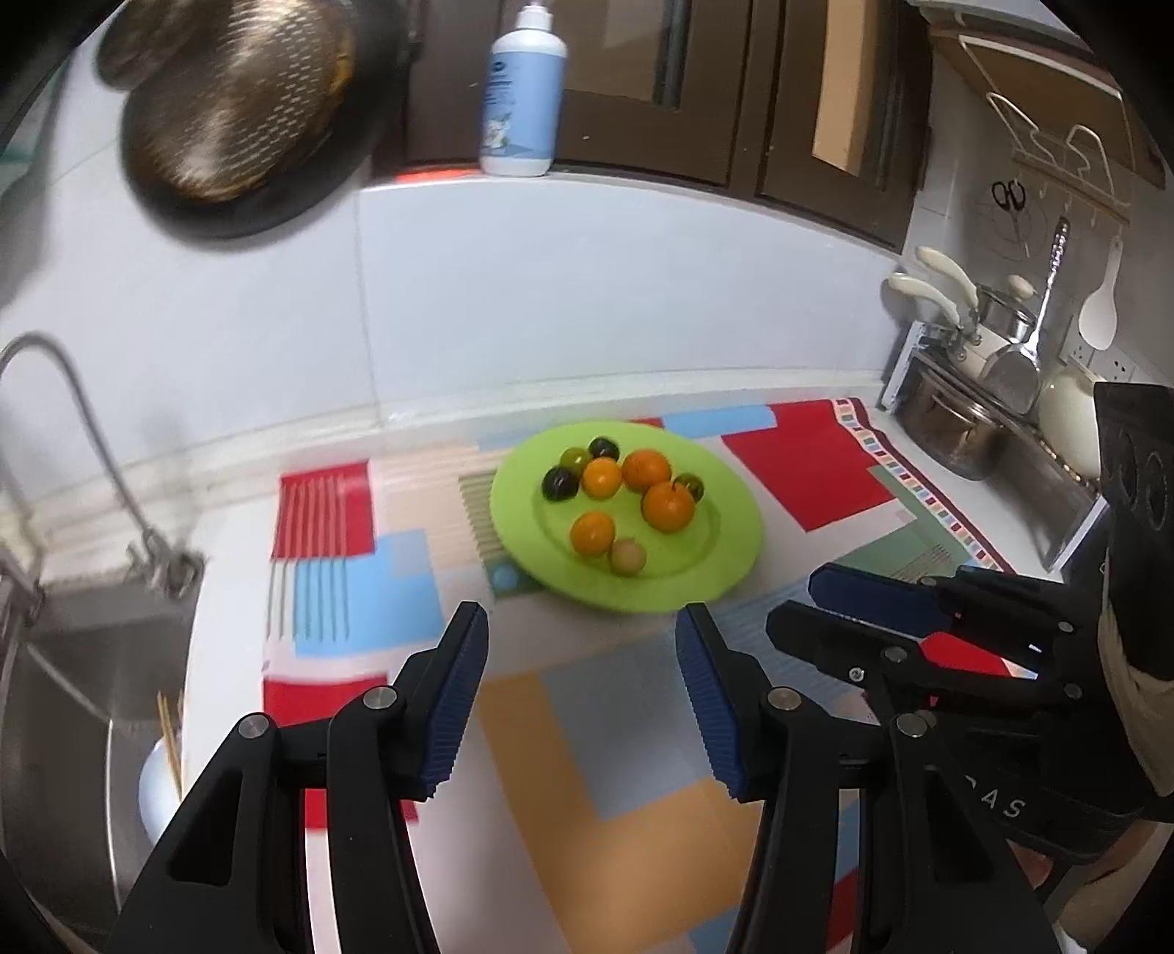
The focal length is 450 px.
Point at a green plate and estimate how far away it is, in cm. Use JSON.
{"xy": [695, 564], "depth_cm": 32.5}
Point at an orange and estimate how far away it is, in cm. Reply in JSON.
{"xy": [666, 505], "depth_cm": 33.8}
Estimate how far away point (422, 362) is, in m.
0.352
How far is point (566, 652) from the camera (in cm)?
27.2
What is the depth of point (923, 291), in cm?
43.1
